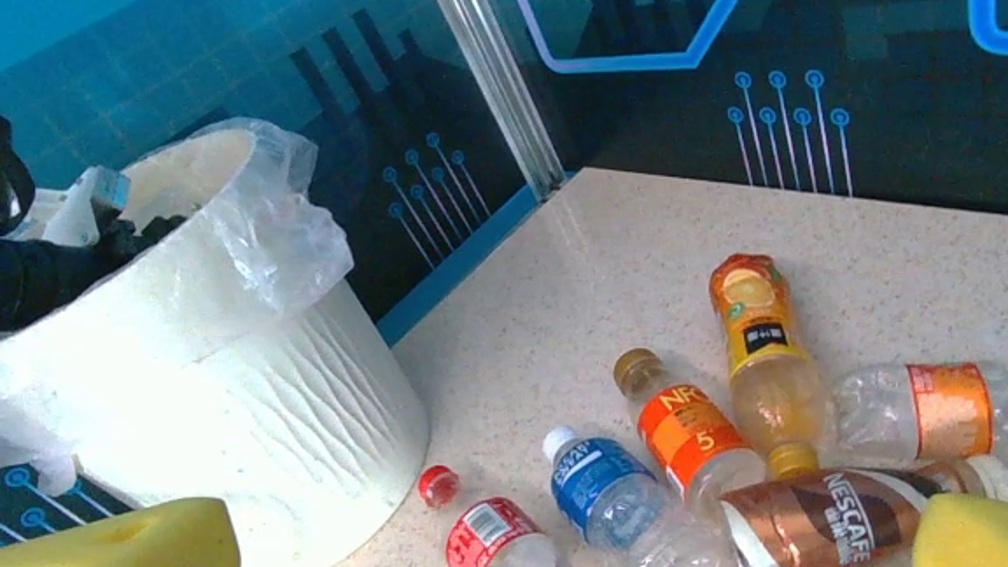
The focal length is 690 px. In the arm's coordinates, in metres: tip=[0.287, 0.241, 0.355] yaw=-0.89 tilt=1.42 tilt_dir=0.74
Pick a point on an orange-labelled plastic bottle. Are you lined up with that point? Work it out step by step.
Orange-labelled plastic bottle: pixel (686, 436)
Spot straight below the gripper: below the image
Offset right in the image ≈ -0.023 m
Offset up in the image ≈ 0.250 m
Image right, in the arm's axes = (cos(yaw), sin(yaw)) = (cos(-0.89), sin(-0.89)) = (0.629, -0.777)
Image up, in the arm's axes = (-sin(yaw), cos(yaw)) = (0.777, 0.629)
Move = offset right × image right + offset up × image up = -0.023 × (0.629, -0.777) + 0.250 × (0.777, 0.629) = (0.180, 0.175) m
New position = tip + move = (0.287, 0.241) + (0.180, 0.175) = (0.467, 0.416) m
Distance to move = √(0.180² + 0.175²) = 0.251 m
Lined up (within 0.02 m)? 0.251 ≥ 0.02, so no
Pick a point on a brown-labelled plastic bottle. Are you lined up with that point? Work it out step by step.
Brown-labelled plastic bottle: pixel (823, 525)
Spot straight below the gripper: below the image
Offset right in the image ≈ 0.041 m
Offset up in the image ≈ 0.171 m
Image right, in the arm's axes = (cos(yaw), sin(yaw)) = (cos(-0.89), sin(-0.89)) = (0.629, -0.777)
Image up, in the arm's axes = (-sin(yaw), cos(yaw)) = (0.777, 0.629)
Move = offset right × image right + offset up × image up = 0.041 × (0.629, -0.777) + 0.171 × (0.777, 0.629) = (0.159, 0.076) m
New position = tip + move = (0.287, 0.241) + (0.159, 0.076) = (0.446, 0.317) m
Distance to move = √(0.159² + 0.076²) = 0.176 m
Lined up (within 0.02 m)? 0.176 ≥ 0.02, so no
